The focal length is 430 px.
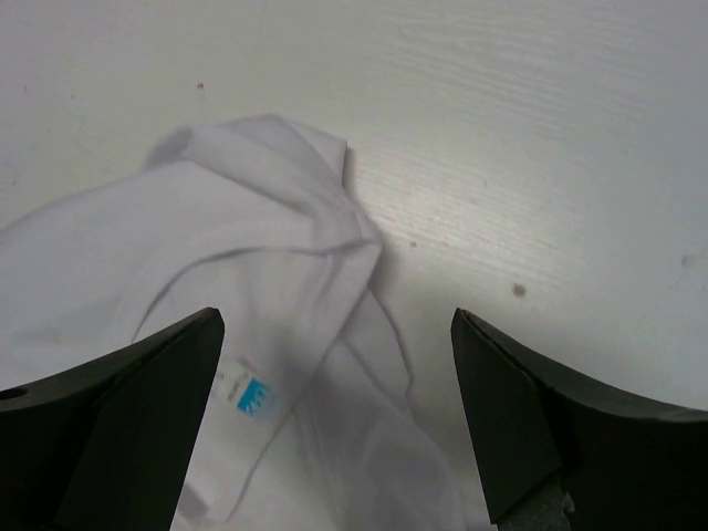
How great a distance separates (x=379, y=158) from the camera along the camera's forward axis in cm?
22.3

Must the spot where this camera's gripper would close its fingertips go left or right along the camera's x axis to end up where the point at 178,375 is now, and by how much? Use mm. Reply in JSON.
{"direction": "left", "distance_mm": 39}

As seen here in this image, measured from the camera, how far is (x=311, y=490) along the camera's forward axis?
22.8 cm

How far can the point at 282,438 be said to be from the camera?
23.1 cm

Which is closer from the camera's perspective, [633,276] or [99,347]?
[633,276]

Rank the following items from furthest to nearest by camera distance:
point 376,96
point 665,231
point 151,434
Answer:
point 376,96 > point 665,231 > point 151,434

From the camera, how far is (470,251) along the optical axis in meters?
0.21

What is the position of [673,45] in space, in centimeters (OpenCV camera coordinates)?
(14.5, -10.3, 19.5)

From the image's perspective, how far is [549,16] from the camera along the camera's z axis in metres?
0.21

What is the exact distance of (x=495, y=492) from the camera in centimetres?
10.5

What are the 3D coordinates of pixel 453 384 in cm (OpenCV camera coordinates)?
(4.9, 5.5, 21.3)

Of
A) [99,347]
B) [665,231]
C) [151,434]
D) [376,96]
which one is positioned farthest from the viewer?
[99,347]

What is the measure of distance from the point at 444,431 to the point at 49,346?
0.24 m

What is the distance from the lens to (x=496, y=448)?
0.341 ft

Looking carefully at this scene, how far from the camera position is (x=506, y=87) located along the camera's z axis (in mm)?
210

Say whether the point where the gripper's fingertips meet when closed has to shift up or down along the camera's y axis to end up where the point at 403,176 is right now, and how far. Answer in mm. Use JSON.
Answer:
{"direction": "up", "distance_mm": 65}

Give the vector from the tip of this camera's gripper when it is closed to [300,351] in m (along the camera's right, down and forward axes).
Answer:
(-0.019, 0.021, 0.056)

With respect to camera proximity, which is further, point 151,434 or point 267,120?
point 267,120

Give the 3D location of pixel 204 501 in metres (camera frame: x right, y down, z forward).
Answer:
(-0.084, 0.129, 0.241)

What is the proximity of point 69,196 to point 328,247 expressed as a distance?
0.18 m

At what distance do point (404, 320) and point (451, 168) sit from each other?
0.08 m

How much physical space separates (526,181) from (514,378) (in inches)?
5.60

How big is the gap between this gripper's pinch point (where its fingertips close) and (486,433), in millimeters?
61

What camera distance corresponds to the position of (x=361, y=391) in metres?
0.20

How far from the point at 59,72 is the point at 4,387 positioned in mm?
202

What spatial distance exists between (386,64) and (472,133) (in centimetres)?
5.8

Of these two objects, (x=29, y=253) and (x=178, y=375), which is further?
(x=29, y=253)
